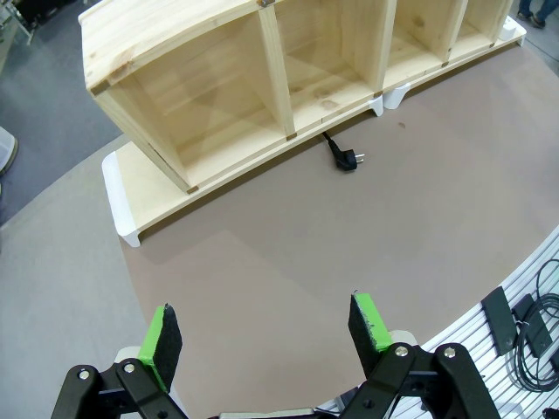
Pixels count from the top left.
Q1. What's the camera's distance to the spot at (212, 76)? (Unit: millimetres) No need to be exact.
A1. 549 mm

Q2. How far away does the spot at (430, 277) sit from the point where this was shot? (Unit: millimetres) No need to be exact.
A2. 479 mm

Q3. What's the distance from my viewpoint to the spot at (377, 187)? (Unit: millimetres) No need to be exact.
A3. 540 mm

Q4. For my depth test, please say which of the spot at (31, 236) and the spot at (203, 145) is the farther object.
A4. The spot at (31, 236)

